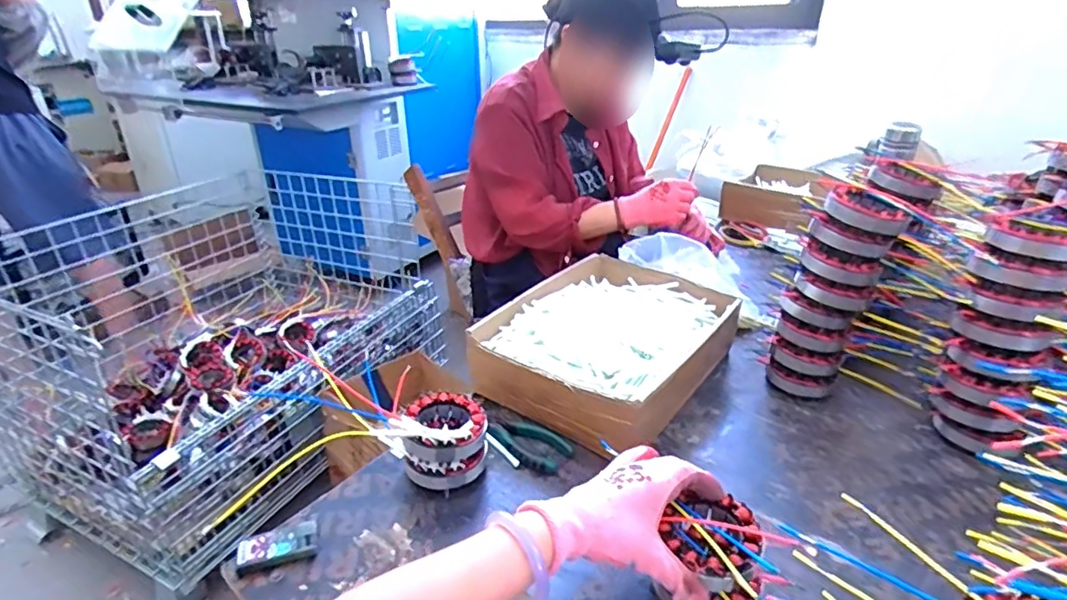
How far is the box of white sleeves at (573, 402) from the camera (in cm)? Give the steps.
Endpoints: (468, 327), (669, 425)
Physical size ~ 29.9 cm
Apparent size = sqrt((669 - 468)**2 + (425 - 327)**2) = 224 px
Focal length ~ 570 px
Distance = focal length * physical size / apparent size = 570 * 29.9 / 224 = 76.1 cm
